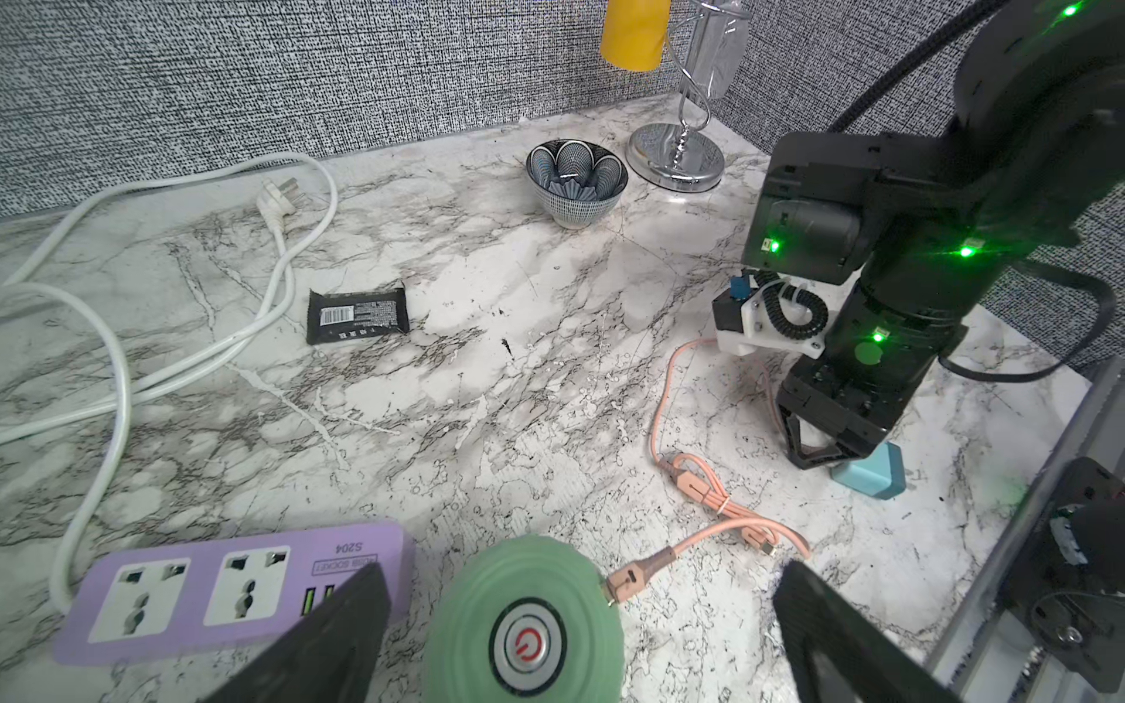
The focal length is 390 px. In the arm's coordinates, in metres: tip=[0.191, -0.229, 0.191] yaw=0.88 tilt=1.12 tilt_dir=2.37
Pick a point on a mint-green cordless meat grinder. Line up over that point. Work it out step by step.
Mint-green cordless meat grinder: pixel (524, 626)
Where the gripper would land: (548, 614)
Offset right in the picture ≈ -0.009 m
Offset up in the picture ≈ -0.003 m
Picture right, in the arm's axes = (cos(yaw), sin(yaw)) = (cos(0.88), sin(0.88)) = (0.637, 0.771)
Picture up, in the arm's axes = (-sin(yaw), cos(yaw)) = (-0.771, 0.637)
Move = offset right × picture right + offset up × picture up = -0.009 × (0.637, 0.771) + (-0.003) × (-0.771, 0.637) = (-0.003, -0.009) m
New position = tip + move = (0.191, -0.229) + (-0.003, -0.009) = (0.188, -0.238) m
Distance to move = √((-0.003)² + (-0.009)²) = 0.009 m
Lined up before the move (within 0.02 m)? 0.009 < 0.02, so yes
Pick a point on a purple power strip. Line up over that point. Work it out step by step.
Purple power strip: pixel (200, 597)
Where the gripper would land: (548, 614)
Offset right in the picture ≈ -0.174 m
Offset up in the picture ≈ 0.014 m
Picture right, in the arm's axes = (cos(yaw), sin(yaw)) = (cos(0.88), sin(0.88)) = (0.637, 0.771)
Picture up, in the arm's axes = (-sin(yaw), cos(yaw)) = (-0.771, 0.637)
Move = offset right × picture right + offset up × picture up = -0.174 × (0.637, 0.771) + 0.014 × (-0.771, 0.637) = (-0.122, -0.125) m
New position = tip + move = (0.191, -0.229) + (-0.122, -0.125) = (0.069, -0.354) m
Distance to move = √((-0.122)² + (-0.125)²) = 0.175 m
Lined up before the move (within 0.02 m)? 0.175 ≥ 0.02, so no
